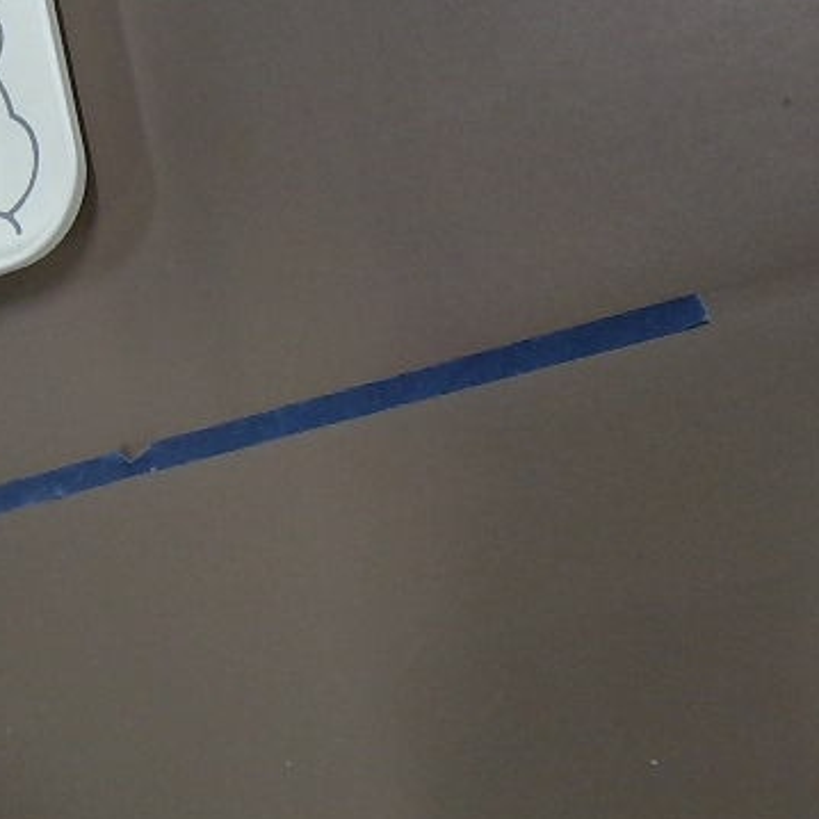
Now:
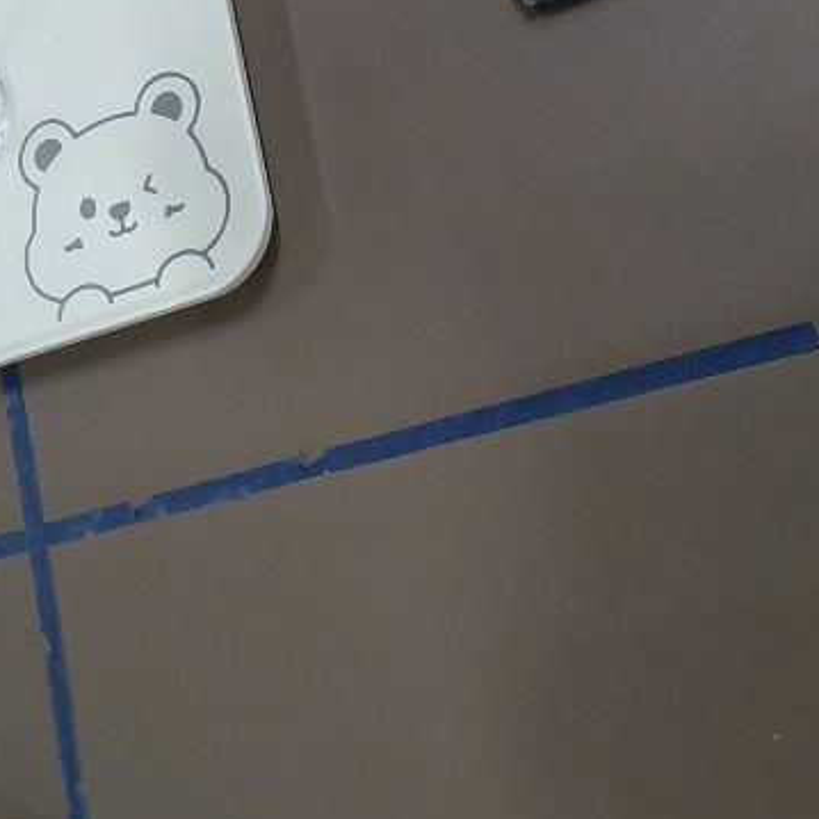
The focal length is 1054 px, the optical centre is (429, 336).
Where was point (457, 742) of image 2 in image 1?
[302, 774]
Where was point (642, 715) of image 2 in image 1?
[507, 740]
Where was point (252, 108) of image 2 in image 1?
[62, 45]
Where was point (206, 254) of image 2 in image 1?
[11, 216]
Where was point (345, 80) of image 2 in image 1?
[170, 13]
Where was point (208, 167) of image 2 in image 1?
[13, 114]
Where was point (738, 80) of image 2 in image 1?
[615, 16]
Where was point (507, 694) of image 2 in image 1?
[358, 719]
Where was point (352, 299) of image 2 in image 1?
[180, 269]
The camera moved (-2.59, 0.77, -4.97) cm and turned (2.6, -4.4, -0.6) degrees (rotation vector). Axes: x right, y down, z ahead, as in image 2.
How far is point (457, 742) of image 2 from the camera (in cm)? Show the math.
Same point in image 1: (302, 774)
Lens distortion: small
Corrected for the turn = (302, 774) rotated by (-2.6, 4.4, 0.6) degrees = (377, 827)
Shift in y = 827 - 742 = 85 px
Pixels from centre = 827 - 336 = 491 px
Depth = (focal length * move down - pixels from centre * move ahead) / shift = (1054 * 0.77 - 491 * (-4.97)) / 85 = (811.58 - (-2440.27)) / 85 = 3251.85 / 85 = 38.3 cm
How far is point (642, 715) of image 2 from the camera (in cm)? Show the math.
Same point in image 1: (507, 740)
Lens distortion: small
Corrected for the turn = (507, 740) rotated by (-2.6, 4.4, 0.6) degrees = (587, 801)
Shift in y = 801 - 715 = 86 px
Pixels from centre = 801 - 336 = 465 px
Depth = (focal length * move down - pixels from centre * move ahead) / shift = (1054 * 0.77 - 465 * (-4.97)) / 86 = (811.58 - (-2311.05)) / 86 = 3122.63 / 86 = 36.3 cm
